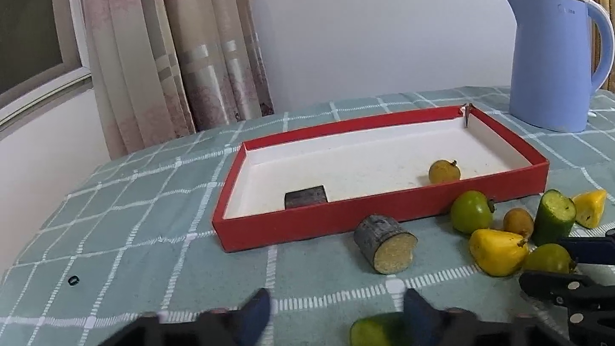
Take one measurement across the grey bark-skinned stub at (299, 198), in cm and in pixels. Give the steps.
Actual span: about 3.4 cm
Edge pixels: (284, 202), (325, 193)
Span in the image = sqrt((325 - 284)^2 + (202 - 193)^2) = 42 px
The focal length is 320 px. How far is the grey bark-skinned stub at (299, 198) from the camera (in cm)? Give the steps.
Distance from the camera = focal length * actual span / span in the image = 320 * 3.4 / 42 = 25.9 cm
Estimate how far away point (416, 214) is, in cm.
26.5
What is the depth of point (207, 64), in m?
0.788
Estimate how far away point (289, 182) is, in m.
0.355
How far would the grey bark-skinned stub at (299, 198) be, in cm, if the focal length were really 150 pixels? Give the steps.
Distance from the camera = focal length * actual span / span in the image = 150 * 3.4 / 42 = 12.1 cm
